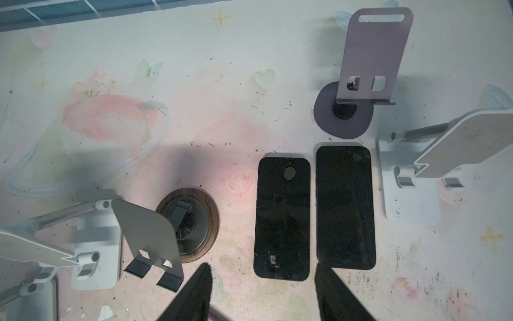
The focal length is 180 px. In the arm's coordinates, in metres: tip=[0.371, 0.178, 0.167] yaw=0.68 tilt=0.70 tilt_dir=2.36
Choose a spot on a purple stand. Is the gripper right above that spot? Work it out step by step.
Purple stand: at (372, 56)
Spot straight below the gripper: (269, 234)
Gap right in the picture ≈ 0.112 m
Gap up in the picture ≈ 0.178 m
Picture right, in the arm's axes = (cos(yaw), sin(yaw)) = (cos(0.68), sin(0.68)) = (0.778, 0.629)
Picture up, in the arm's axes = (-sin(yaw), cos(yaw)) = (-0.629, 0.778)
Move = gap right × picture right + gap up × picture up = 0.112 × (0.778, 0.629) + 0.178 × (-0.629, 0.778) = (-0.025, 0.209) m
Target = tip + move = (0.371, 0.178) + (-0.025, 0.209) = (0.346, 0.387) m
Length of the move = √((-0.025)² + 0.209²) = 0.210 m
Lined up (within 0.02 m)? 0.210 ≥ 0.02, so no
